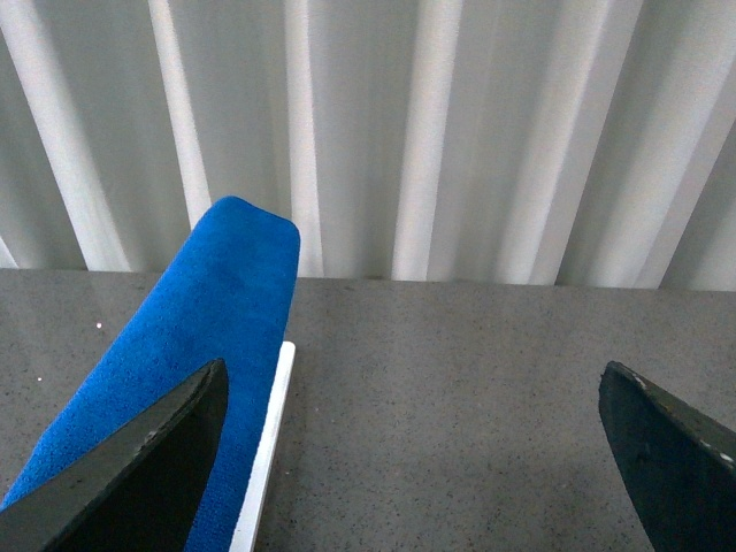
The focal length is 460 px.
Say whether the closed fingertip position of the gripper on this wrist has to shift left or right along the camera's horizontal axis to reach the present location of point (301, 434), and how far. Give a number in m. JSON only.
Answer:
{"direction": "left", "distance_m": 0.069}

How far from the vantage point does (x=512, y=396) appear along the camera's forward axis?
47.4cm

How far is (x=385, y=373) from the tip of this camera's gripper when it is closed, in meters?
0.402

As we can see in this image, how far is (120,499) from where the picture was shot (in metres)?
0.064

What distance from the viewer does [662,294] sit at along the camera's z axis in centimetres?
67.0

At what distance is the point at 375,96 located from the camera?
1.815 ft

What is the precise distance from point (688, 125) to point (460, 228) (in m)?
0.289

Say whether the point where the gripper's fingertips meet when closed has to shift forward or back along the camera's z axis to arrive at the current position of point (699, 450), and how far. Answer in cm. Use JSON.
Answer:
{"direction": "back", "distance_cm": 2.8}

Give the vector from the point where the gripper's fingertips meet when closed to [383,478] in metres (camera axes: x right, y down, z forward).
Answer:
(0.005, 0.144, 0.283)

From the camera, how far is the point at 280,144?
1.956ft

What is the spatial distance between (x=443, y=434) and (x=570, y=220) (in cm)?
36.3

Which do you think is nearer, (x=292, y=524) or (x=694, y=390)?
(x=292, y=524)

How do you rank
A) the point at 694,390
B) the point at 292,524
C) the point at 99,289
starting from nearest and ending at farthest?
1. the point at 292,524
2. the point at 694,390
3. the point at 99,289

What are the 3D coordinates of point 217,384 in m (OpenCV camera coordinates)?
(-0.031, 0.021, 0.096)

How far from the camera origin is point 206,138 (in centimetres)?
54.6

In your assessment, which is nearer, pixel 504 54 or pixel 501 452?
pixel 501 452

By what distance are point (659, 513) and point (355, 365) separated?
1.415 ft

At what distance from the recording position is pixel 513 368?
51.2 centimetres

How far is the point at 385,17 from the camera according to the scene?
504 millimetres

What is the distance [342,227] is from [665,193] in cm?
41.8

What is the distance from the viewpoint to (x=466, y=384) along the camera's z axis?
1.596ft

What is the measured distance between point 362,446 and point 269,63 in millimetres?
443

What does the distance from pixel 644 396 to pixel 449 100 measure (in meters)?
0.504

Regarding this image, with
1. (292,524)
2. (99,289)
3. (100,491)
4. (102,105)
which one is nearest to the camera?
(100,491)

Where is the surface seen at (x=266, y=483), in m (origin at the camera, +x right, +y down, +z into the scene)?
(-0.083, 0.165, 0.375)

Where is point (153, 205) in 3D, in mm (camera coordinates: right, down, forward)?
(-302, -109, 646)
